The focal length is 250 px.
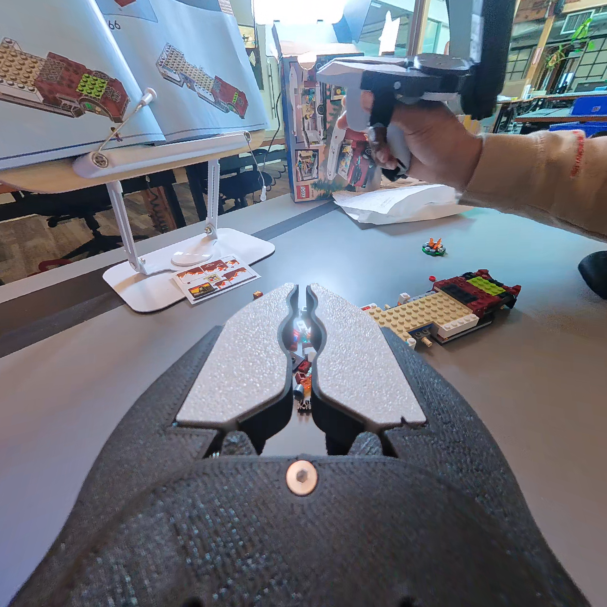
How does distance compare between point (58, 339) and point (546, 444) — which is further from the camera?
point (58, 339)

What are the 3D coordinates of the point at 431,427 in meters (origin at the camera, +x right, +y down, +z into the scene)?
(0.032, 0.031, 0.063)

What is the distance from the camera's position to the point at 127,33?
0.236 metres

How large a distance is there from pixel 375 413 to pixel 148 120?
0.318m

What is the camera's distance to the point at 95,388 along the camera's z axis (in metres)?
0.224

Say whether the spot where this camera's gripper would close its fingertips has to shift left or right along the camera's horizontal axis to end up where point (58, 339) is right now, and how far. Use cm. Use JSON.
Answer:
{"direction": "left", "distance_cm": 26.5}

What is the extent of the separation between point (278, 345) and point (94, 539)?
0.057 meters

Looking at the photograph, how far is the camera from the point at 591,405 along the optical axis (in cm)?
18.8

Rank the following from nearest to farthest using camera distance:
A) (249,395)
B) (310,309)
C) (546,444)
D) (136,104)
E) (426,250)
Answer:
(249,395)
(310,309)
(546,444)
(136,104)
(426,250)

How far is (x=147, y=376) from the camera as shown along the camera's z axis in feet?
0.759

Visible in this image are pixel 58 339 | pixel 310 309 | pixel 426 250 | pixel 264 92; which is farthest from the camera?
pixel 264 92

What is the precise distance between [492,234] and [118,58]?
1.733 ft

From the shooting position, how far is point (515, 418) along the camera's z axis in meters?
0.184

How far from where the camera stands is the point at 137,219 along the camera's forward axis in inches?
112.58

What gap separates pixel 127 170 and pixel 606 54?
26.385 ft

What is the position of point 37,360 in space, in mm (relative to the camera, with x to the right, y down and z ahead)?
(-265, 56, 254)

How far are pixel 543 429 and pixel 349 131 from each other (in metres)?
0.603

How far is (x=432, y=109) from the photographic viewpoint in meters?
0.263

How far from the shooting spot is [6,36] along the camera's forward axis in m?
0.176

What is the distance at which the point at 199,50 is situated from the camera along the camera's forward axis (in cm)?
29.5

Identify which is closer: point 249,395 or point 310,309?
point 249,395

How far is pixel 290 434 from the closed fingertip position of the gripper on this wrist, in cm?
11.1

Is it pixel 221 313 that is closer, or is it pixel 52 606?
pixel 52 606

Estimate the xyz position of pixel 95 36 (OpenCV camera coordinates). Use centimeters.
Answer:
(-17.1, -22.0, 21.0)

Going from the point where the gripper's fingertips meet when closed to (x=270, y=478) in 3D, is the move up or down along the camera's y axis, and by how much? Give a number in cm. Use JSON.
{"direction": "down", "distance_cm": 4.3}

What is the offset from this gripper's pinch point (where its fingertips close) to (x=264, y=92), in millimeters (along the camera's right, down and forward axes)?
(-712, -3813, 4468)

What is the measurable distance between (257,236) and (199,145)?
0.636 feet
